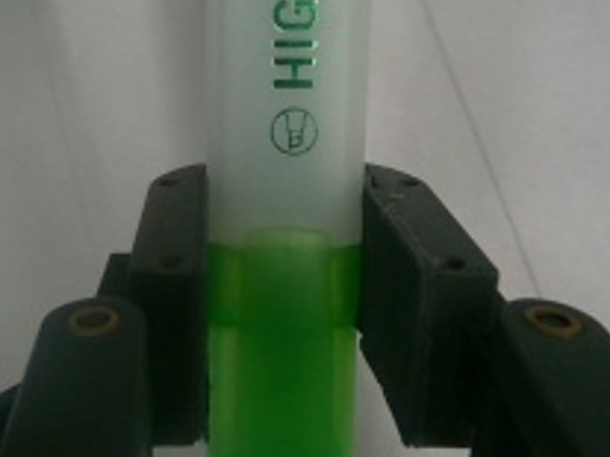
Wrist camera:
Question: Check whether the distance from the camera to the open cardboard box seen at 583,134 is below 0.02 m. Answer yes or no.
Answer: not visible

